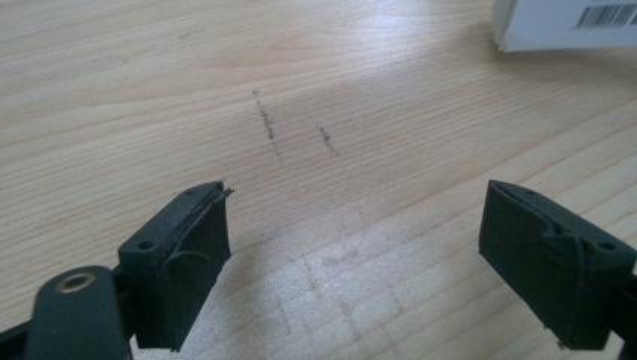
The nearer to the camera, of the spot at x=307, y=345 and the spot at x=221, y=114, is the spot at x=307, y=345.
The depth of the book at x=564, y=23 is 13.8 centimetres.
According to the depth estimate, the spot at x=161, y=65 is 16.1 centimetres from the camera.
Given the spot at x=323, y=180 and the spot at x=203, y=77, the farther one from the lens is the spot at x=203, y=77.
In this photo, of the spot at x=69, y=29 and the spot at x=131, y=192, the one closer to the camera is the spot at x=131, y=192.
